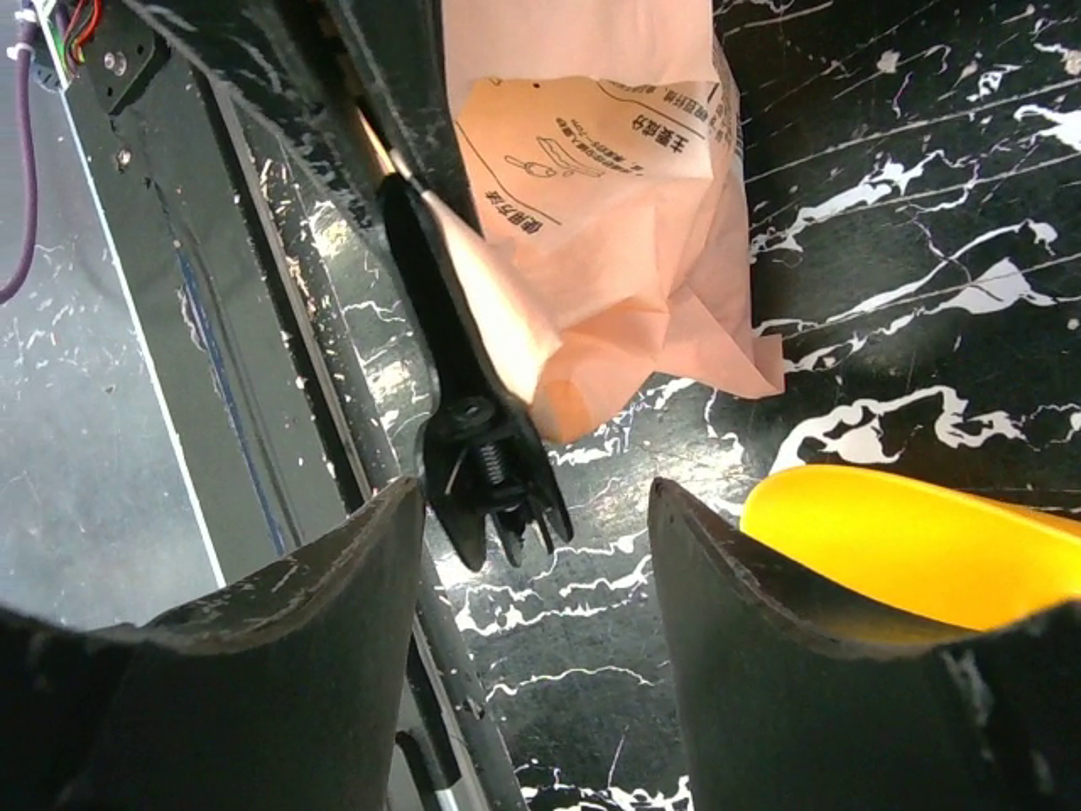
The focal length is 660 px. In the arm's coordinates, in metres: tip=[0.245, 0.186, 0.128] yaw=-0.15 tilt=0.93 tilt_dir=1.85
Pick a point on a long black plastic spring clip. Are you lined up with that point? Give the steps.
Long black plastic spring clip: at (482, 465)
Where the gripper would land if lowered vertically: (539, 498)
Gap right in the image ≈ 0.000 m
Gap up in the image ≈ 0.010 m
Image right, in the arm's axes = (cos(yaw), sin(yaw)) = (cos(-0.15), sin(-0.15)) = (0.989, -0.149)
Image up, in the arm's axes = (-sin(yaw), cos(yaw)) = (0.149, 0.989)
Move = gap right × image right + gap up × image up = 0.000 × (0.989, -0.149) + 0.010 × (0.149, 0.989) = (0.001, 0.010) m
Goal = tip + move = (0.245, 0.186) + (0.001, 0.010) = (0.246, 0.196) m
Length of the move = √(0.001² + 0.010²) = 0.010 m
Lined up (within 0.02 m)? 0.010 < 0.02, so yes
